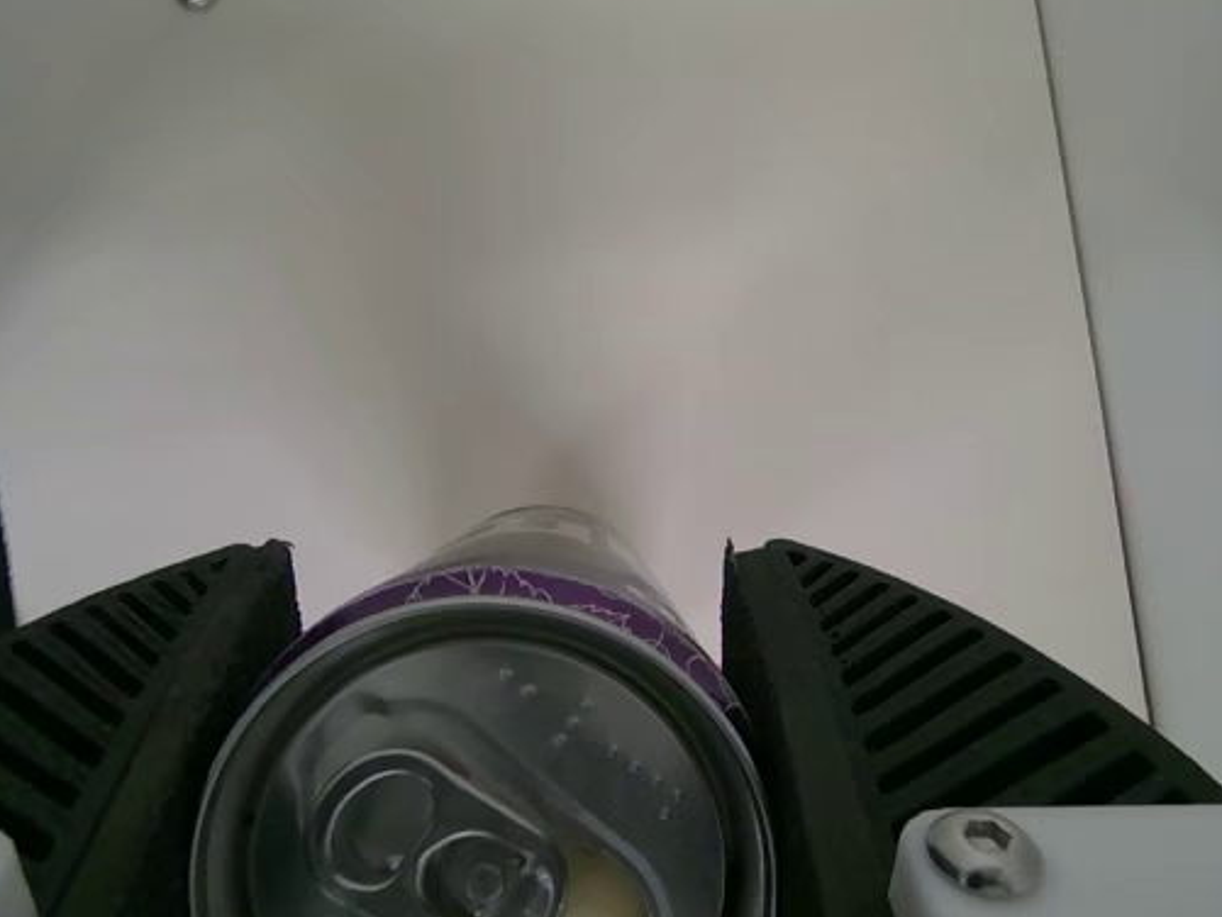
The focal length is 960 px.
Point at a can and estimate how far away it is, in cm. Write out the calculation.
Position in the image: (484, 847)
Edge pixels: (203, 799), (764, 799)
Size in the image = 764 - 203 = 561 px
Physical size: about 5.0 cm
Depth = focal length * physical size / size in the image = 960 * 5.0 / 561 = 8.6 cm
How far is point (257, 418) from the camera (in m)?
0.253
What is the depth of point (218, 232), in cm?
25.3
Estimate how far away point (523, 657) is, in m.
0.088
